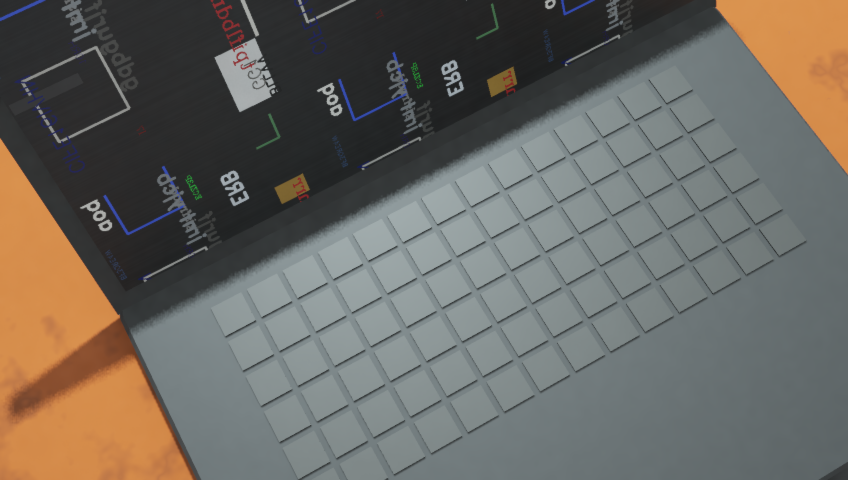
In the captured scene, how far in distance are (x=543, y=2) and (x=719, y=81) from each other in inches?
4.11

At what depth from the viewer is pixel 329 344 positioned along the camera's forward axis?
0.51 meters

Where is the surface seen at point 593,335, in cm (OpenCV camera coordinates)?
(7.9, 4.4, 50.6)

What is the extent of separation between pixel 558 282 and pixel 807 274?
118 mm

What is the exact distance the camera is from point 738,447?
48.6 centimetres

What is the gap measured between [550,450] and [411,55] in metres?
0.19

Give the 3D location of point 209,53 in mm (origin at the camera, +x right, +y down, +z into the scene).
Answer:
(-91, -79, 460)

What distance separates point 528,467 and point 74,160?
0.780 feet

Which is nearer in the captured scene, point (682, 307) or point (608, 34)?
point (682, 307)

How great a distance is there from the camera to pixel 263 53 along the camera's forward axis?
0.47 metres

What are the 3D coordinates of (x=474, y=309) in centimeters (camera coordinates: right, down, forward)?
(2.4, 3.3, 51.1)

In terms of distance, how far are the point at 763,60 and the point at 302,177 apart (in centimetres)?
25.1

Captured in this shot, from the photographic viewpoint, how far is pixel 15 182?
0.56m

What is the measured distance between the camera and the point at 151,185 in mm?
484

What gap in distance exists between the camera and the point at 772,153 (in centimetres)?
53.9

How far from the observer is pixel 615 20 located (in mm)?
547

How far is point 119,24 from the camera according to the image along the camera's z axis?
1.430ft

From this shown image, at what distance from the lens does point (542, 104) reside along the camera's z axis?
0.55 m

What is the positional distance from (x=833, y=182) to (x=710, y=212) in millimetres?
64
